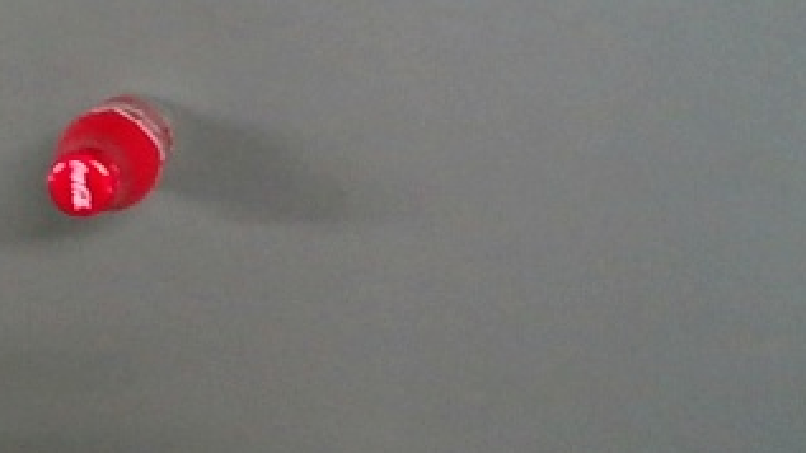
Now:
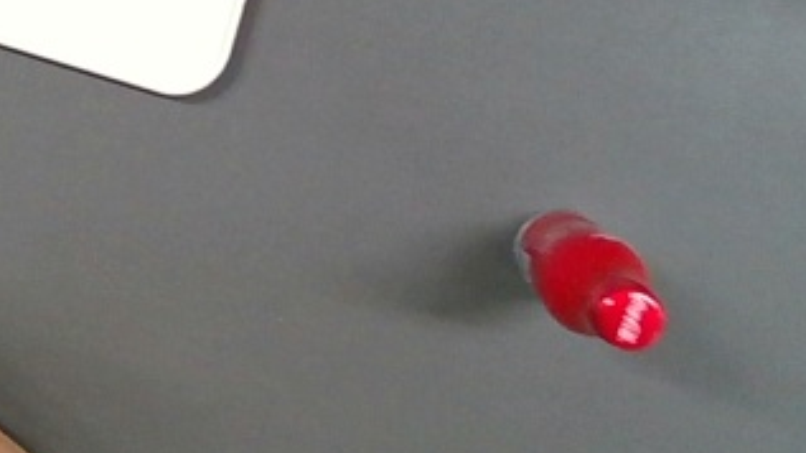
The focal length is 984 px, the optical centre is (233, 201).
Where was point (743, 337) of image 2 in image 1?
[333, 156]
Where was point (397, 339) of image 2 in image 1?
[19, 273]
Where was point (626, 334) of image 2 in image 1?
[82, 203]
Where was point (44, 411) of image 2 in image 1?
out of view
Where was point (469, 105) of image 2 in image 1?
out of view
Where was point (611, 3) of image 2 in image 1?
out of view
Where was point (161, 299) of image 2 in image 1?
out of view
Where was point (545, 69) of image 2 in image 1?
out of view
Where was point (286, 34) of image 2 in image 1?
out of view
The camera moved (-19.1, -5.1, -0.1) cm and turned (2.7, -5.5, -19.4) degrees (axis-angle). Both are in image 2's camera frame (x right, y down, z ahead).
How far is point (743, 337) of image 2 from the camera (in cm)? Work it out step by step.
Match in image 1: (333, 156)
Lens distortion: small
Without the rotation = (333, 156) rotated by (-2.7, 5.5, 19.4) degrees = (429, 254)
Shift in x = 429 - 743 = -314 px
Pixels from centre = 429 - 233 = 196 px
Depth = (focal length * move right - pixels from centre * move ahead) / shift = (984 * (-19.1) - 196 * (-0.1)) / (-314) = (-18794.4 - (-19.6)) / (-314) = -18774.8 / (-314) = 59.8 cm
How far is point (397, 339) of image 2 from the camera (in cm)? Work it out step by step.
Match in image 1: (19, 273)
Lens distortion: small
Without the rotation = (19, 273) rotated by (-2.7, 5.5, 19.4) degrees = (95, 259)
Shift in x = 95 - 397 = -302 px
Pixels from centre = 95 - 233 = -138 px
Depth = (focal length * move right - pixels from centre * move ahead) / shift = (984 * (-19.1) - (-138) * (-0.1)) / (-302) = (-18794.4 - 13.8) / (-302) = -18808.2 / (-302) = 62.3 cm
